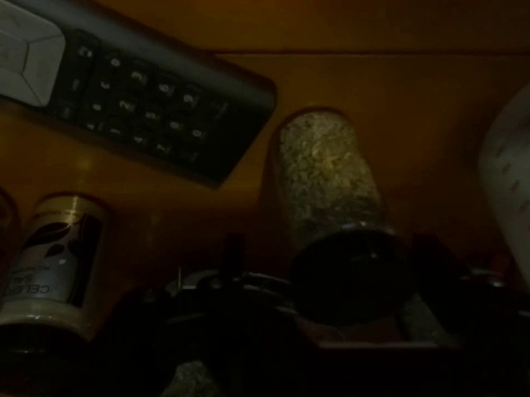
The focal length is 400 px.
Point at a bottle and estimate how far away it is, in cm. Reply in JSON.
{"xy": [36, 335], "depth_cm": 16.1}
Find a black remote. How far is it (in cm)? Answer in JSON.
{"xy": [176, 106], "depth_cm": 16.2}
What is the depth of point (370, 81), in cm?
18.7
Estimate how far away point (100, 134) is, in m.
0.167
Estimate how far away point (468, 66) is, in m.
0.186
